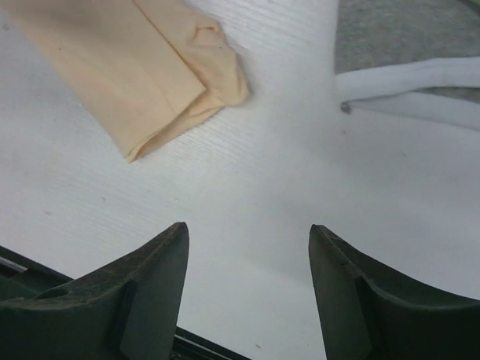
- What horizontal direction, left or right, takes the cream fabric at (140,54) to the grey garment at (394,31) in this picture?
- right
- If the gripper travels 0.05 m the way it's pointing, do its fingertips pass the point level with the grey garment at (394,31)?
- no
